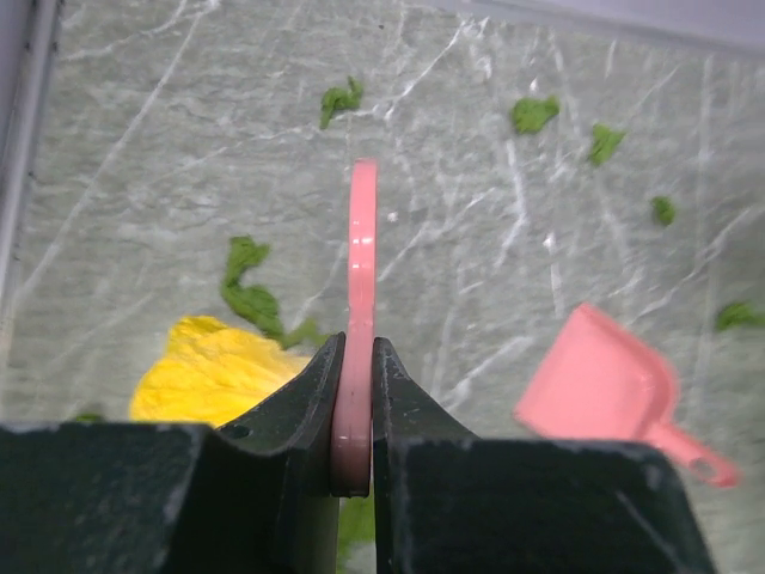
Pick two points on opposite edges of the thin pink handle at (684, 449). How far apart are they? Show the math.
Actual size ≈ 9.1 cm
Endpoints: (651, 428), (735, 483)
Apparent size = √((735 - 651)² + (483 - 428)²) = 100 px
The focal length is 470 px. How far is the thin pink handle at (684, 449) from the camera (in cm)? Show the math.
Distance from the camera = focal length · actual size / apparent size = 470 · 9.1 / 100 = 42.8 cm
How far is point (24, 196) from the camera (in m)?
0.406
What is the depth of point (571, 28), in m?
0.591
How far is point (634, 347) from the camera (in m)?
0.498
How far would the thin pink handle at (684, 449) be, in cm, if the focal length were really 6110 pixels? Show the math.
Distance from the camera = focal length · actual size / apparent size = 6110 · 9.1 / 100 = 556.0 cm
